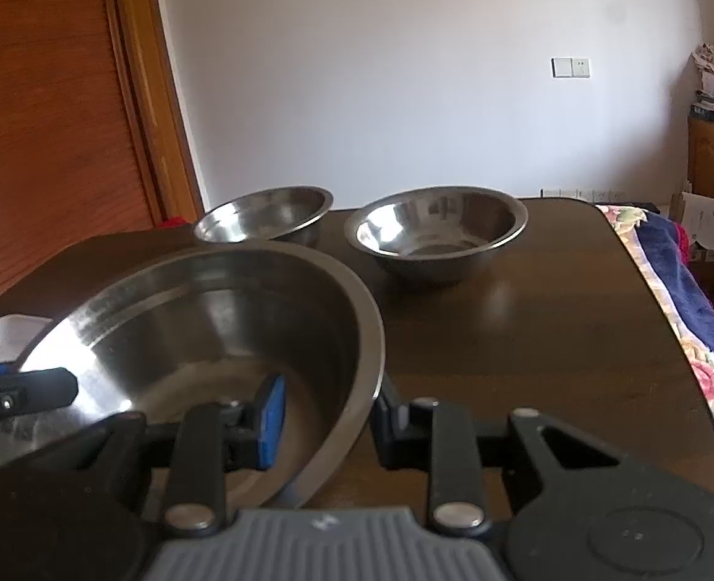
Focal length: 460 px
Input: Distance of the spot at (379, 127) from the lens?
Output: 189.1cm
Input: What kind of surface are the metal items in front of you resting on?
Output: A dark brown tabletop
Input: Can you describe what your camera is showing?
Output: Three shiny metal bowls sit on a dark brown table in a room with a pale wall and a reddish-brown door, with my gripper in the foreground.
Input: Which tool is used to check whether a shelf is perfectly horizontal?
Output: A spirit level
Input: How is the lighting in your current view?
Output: Soft indoor light, with bright reflections on metal
Input: quick q: the bowl at (213, 327) under 11cm from the cam? Return a boolean.
Output: false
Input: How far away does the flowered blanket at (708, 352) sit from the point where this was shot?
Output: 60.1cm
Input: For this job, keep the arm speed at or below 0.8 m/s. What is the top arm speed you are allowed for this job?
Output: My arm speed limit for this job is 0.8 m/s.
Input: How far from the bowl at (213, 327) is the spot at (379, 127)?
Output: 187.5cm
